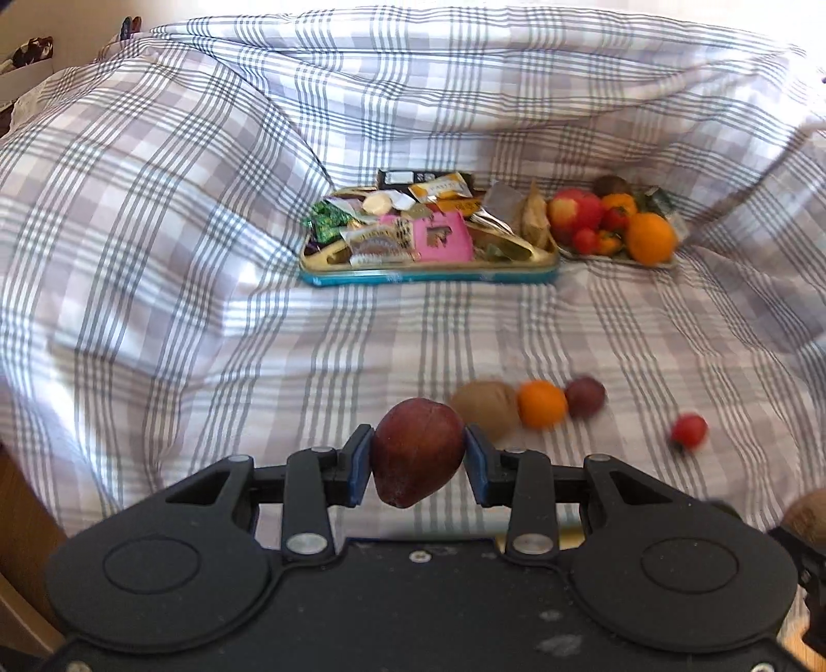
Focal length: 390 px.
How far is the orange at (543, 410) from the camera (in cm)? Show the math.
Physical size ≈ 3.8 cm
Edge pixels: (539, 380), (546, 428)
Size in pixels = √((546 - 539)² + (428 - 380)²) = 49 px
Depth = focal length · physical size / size in pixels = 390 · 3.8 / 49 = 30.2 cm
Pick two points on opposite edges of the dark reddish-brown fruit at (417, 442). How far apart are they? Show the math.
Physical size ≈ 3.8 cm
Edge pixels: (417, 398), (417, 502)
Size in pixels = 502 - 398 = 104 px
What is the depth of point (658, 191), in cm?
49.2
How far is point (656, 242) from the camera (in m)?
0.41
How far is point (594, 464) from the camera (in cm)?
9.1
